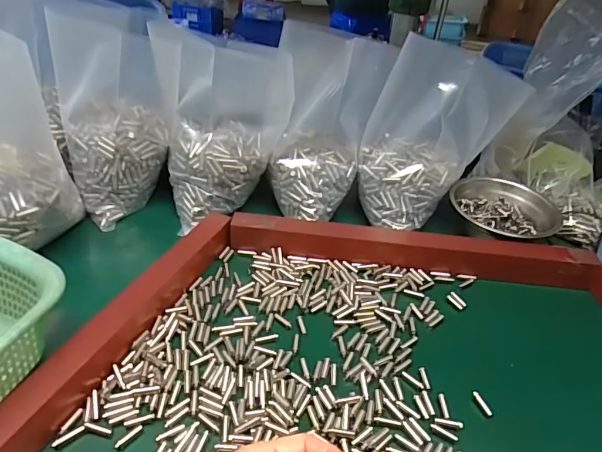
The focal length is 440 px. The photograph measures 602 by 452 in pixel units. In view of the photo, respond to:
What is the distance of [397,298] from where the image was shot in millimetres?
451

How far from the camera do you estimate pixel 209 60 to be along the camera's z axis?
1.420 feet

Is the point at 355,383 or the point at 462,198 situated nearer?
the point at 355,383

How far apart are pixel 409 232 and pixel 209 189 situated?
0.24m

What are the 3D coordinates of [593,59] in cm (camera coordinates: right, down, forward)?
(31.4, -17.8, 46.9)

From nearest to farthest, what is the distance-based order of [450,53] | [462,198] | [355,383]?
[355,383], [450,53], [462,198]

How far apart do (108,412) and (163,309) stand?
10.3 cm

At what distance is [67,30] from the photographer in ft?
1.44

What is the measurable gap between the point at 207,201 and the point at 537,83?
0.44m

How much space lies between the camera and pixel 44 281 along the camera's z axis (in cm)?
33.3

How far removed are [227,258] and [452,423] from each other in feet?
0.88

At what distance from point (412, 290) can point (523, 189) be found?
0.690ft

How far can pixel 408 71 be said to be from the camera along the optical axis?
474mm

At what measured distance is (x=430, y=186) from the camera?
0.51 meters

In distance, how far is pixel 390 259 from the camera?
490 millimetres

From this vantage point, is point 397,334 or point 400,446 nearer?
point 400,446

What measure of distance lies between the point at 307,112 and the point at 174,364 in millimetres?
299

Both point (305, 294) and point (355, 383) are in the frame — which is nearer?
point (355, 383)

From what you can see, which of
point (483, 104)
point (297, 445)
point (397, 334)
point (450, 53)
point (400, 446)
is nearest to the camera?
point (297, 445)

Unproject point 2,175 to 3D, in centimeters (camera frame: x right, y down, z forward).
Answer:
(-28.9, -4.8, 42.3)

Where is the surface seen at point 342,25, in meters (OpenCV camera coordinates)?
(0.242, -1.173, 2.564)

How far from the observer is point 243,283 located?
0.45 metres

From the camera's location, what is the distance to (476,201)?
22.89 inches
